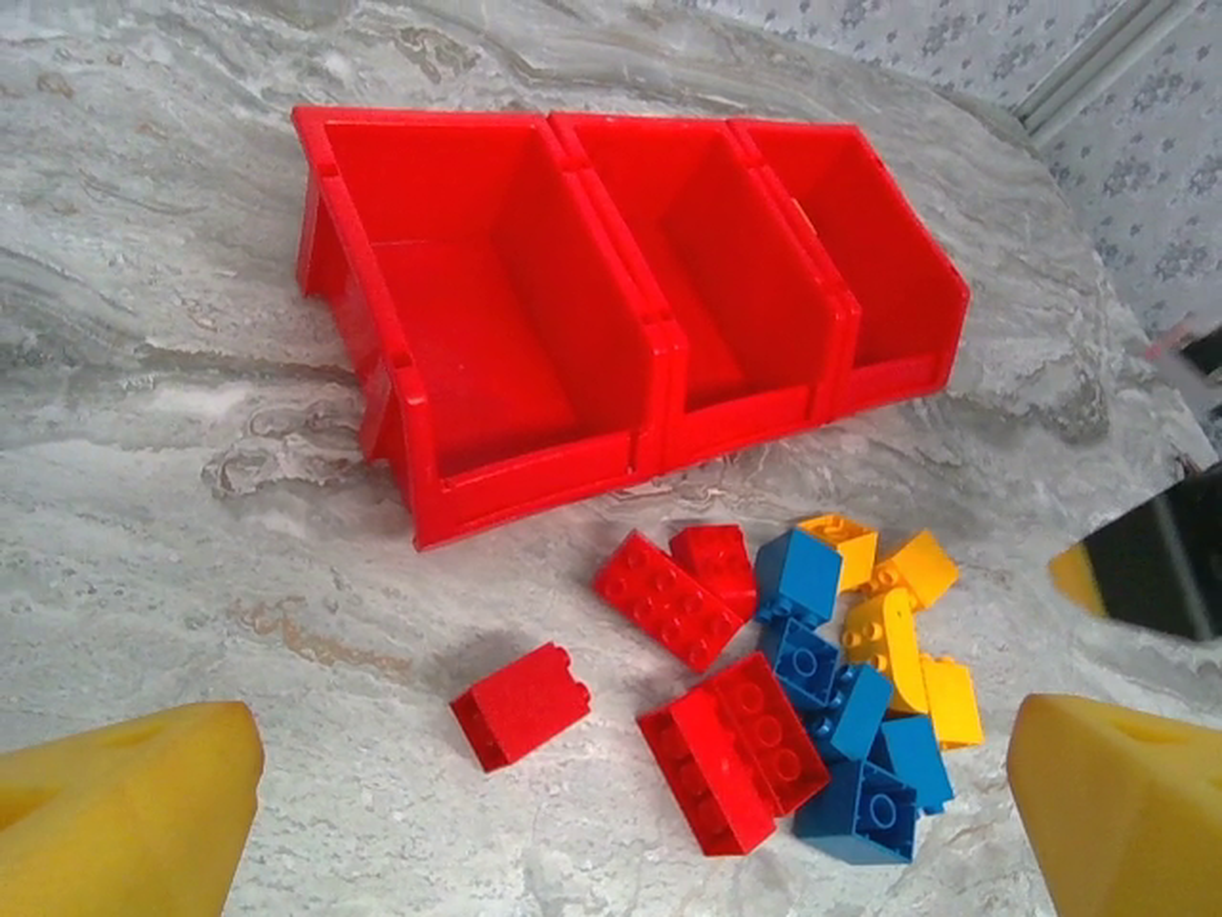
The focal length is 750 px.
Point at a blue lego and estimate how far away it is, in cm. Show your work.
Pixel: (863, 820)
Endpoints: (843, 858), (885, 773)
Apparent size = sqrt((885 - 843)**2 + (858 - 773)**2) = 95 px
Real size ~ 4.1 cm
Depth = focal length * real size / apparent size = 750 * 4.1 / 95 = 32.4 cm
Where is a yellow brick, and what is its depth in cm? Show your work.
Pixel: (854, 539)
Endpoints: (828, 514), (868, 577)
Apparent size = sqrt((868 - 828)**2 + (577 - 514)**2) = 75 px
Real size ~ 4.1 cm
Depth = focal length * real size / apparent size = 750 * 4.1 / 75 = 41.0 cm
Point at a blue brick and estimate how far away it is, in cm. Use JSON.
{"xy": [804, 660], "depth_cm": 35.5}
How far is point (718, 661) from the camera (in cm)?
35.9
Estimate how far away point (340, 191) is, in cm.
28.9
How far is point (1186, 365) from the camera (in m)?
0.31
